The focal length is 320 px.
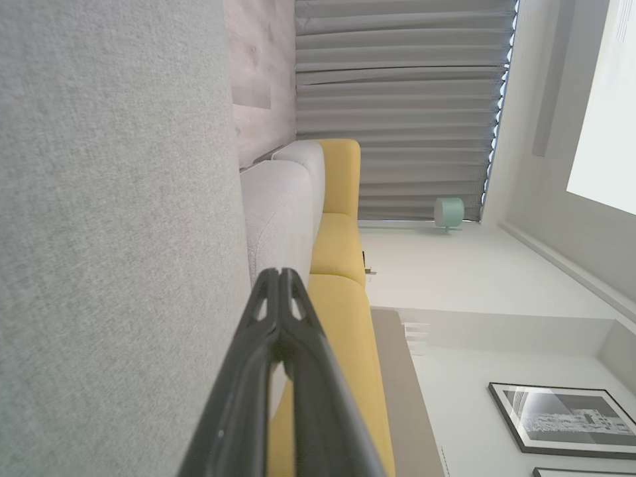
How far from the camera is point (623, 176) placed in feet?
7.550

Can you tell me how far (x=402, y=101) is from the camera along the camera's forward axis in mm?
3416

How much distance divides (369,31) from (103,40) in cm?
364.5

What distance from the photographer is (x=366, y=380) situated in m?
1.079

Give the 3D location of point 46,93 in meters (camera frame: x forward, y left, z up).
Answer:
(0.108, 0.101, 0.055)

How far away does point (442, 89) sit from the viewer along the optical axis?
11.052 feet

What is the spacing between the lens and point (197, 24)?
0.246 meters

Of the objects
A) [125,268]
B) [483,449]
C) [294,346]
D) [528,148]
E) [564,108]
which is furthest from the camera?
[528,148]

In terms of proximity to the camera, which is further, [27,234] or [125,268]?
[125,268]

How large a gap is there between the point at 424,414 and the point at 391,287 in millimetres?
1078

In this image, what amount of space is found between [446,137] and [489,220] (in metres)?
1.031

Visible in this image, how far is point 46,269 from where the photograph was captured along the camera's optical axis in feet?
0.355

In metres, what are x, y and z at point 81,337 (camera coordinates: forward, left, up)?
(0.124, 0.101, -0.042)

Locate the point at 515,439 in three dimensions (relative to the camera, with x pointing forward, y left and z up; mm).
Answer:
(1513, -897, -917)

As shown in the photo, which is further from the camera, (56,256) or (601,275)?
(601,275)

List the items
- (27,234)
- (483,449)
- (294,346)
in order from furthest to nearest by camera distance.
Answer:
(483,449)
(27,234)
(294,346)

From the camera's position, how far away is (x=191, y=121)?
22.6 centimetres

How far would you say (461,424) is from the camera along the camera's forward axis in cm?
158.4

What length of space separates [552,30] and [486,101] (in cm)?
73.0

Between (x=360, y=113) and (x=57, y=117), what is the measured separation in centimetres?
360.7

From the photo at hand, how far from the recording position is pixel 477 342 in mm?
2107

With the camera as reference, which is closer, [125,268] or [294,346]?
[294,346]

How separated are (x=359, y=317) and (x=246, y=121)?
109.7 centimetres
